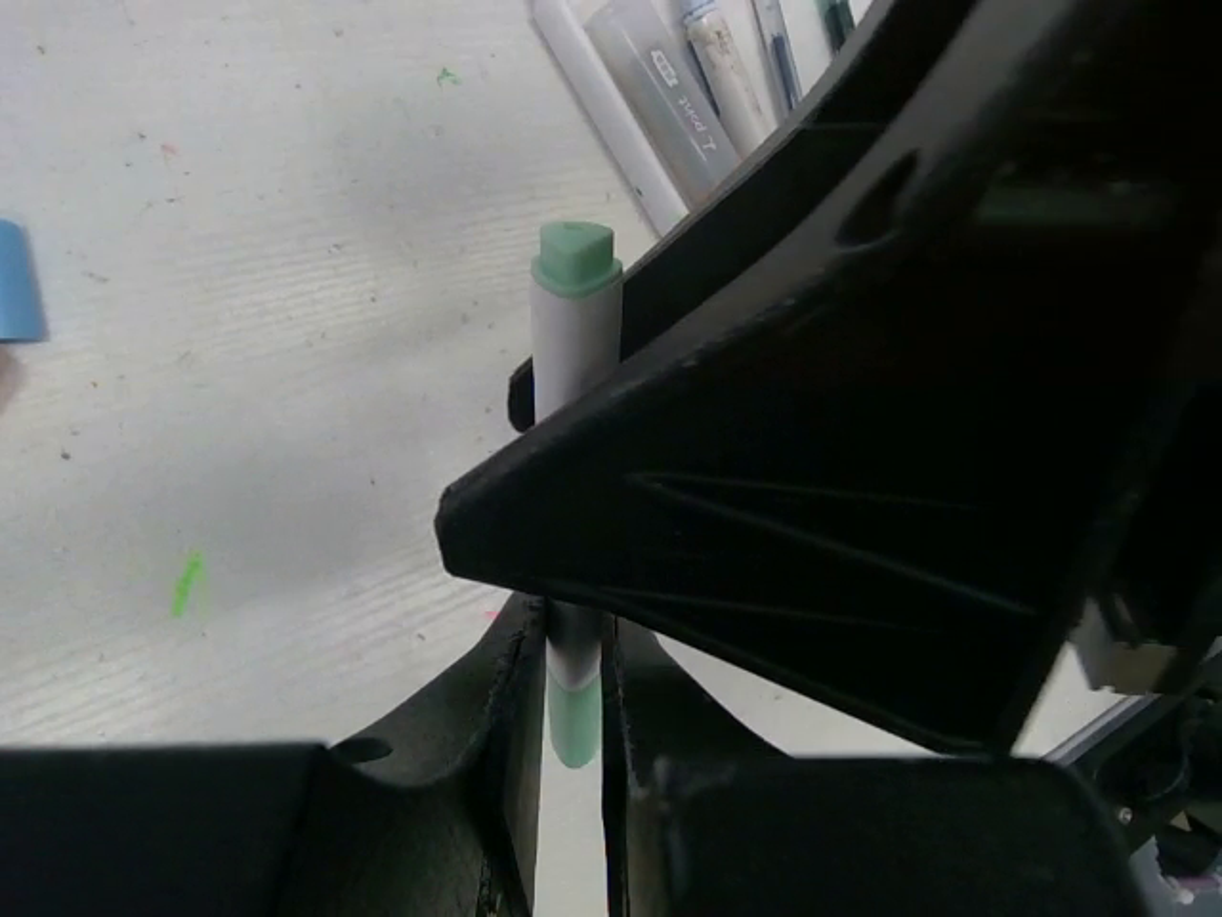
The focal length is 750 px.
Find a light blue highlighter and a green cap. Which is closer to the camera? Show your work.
Light blue highlighter: at (23, 323), depth ≈ 18.9 cm
Green cap: at (575, 266), depth ≈ 9.7 cm
Comparison: 9.7 < 18.9
Closer: green cap
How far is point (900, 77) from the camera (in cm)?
9.8
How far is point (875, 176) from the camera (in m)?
0.067
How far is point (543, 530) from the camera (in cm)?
10.3
